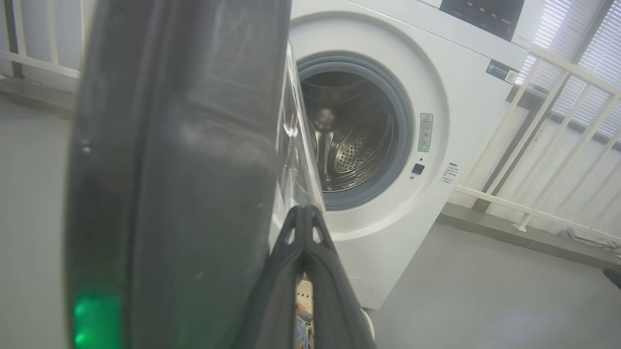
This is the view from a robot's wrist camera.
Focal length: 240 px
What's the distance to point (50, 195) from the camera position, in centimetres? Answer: around 73.9 centimetres
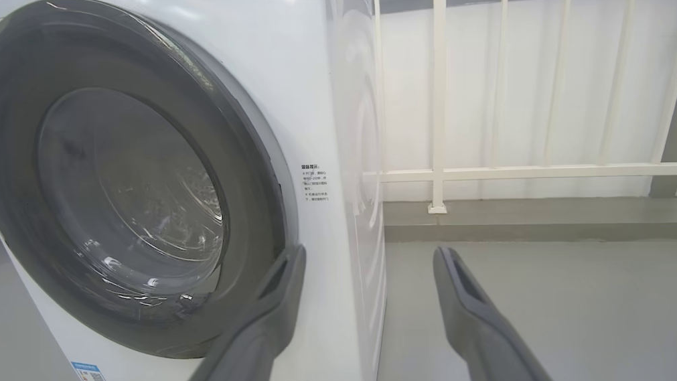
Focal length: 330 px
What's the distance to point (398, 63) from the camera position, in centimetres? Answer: around 113.8 centimetres
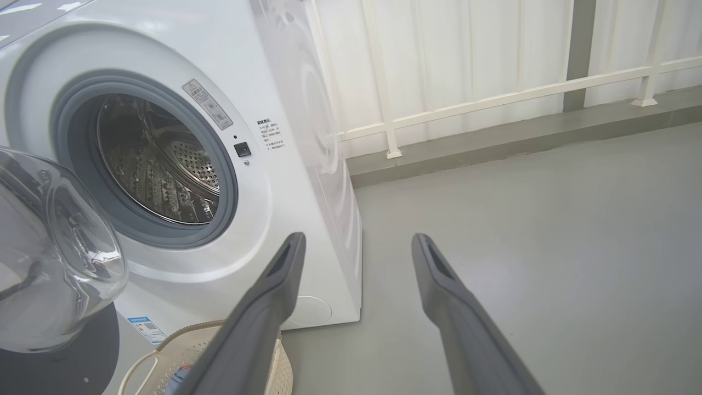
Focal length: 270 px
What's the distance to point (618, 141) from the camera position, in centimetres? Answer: around 103.8 centimetres
